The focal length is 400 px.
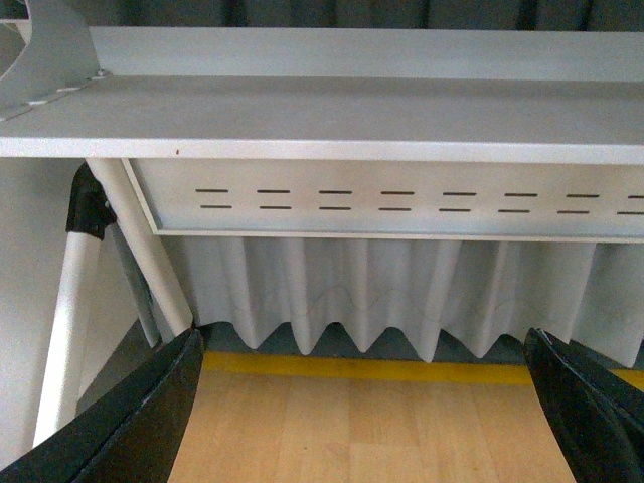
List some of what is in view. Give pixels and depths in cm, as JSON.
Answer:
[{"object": "white leg", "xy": [69, 323], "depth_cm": 45.5}]

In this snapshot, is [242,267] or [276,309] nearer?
[242,267]

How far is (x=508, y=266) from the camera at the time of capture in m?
0.697

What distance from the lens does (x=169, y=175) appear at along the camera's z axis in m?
0.542

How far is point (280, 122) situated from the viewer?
43.3 centimetres

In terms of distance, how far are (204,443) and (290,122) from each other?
546 millimetres

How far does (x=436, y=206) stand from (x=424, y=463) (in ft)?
1.350

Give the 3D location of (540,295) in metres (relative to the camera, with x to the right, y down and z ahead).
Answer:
(0.391, 0.086, 0.711)

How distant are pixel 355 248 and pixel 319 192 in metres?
0.127

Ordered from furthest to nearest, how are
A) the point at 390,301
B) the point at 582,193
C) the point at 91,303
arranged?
the point at 390,301
the point at 582,193
the point at 91,303

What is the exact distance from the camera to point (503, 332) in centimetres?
78.1

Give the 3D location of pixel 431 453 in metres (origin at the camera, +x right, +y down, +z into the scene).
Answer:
(0.180, 0.339, 0.657)

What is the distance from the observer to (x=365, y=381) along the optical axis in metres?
0.762

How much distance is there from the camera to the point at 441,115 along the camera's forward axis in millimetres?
455

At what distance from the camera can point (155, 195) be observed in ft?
1.867

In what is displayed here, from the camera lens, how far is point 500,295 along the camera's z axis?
740 millimetres

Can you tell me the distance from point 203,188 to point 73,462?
53.4cm

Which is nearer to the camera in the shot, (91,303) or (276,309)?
(91,303)
